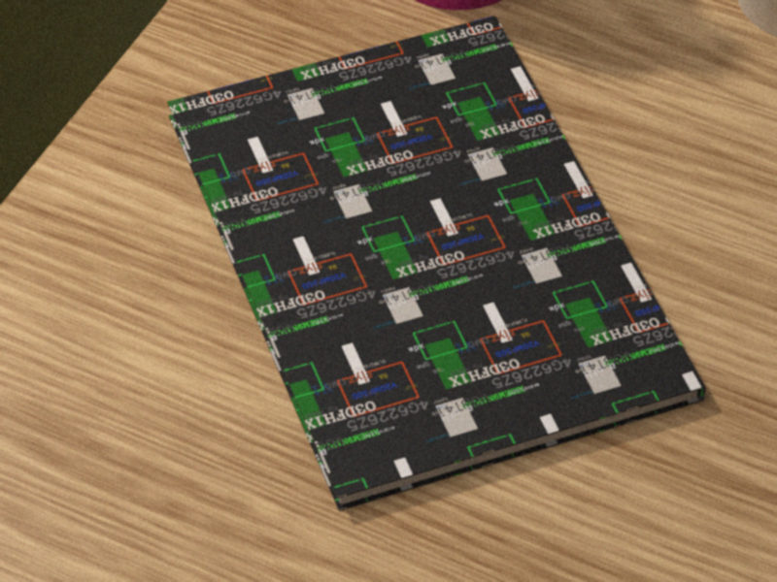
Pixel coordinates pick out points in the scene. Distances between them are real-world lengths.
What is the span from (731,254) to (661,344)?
63 millimetres

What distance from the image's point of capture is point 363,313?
989 mm

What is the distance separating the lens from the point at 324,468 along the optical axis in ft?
3.122

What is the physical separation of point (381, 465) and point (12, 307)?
0.550ft

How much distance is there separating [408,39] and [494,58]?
0.038 meters

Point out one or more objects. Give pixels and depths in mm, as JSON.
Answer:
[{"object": "book", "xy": [428, 261], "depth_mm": 1006}]

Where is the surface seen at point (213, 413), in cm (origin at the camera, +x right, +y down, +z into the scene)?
(-6.6, 4.7, 97.0)

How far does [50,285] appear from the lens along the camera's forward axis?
39.83 inches

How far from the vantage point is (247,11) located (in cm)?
111.1

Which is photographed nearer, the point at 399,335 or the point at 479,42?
the point at 399,335

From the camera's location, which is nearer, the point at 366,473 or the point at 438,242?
the point at 366,473

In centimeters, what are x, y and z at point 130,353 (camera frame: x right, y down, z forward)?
(-10.0, 2.4, 98.9)

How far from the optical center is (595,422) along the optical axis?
961mm

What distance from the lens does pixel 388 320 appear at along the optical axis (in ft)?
3.237

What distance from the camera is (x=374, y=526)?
36.86 inches

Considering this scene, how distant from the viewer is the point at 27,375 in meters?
0.983

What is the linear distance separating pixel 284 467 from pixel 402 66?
206mm

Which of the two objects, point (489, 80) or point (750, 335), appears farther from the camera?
point (489, 80)
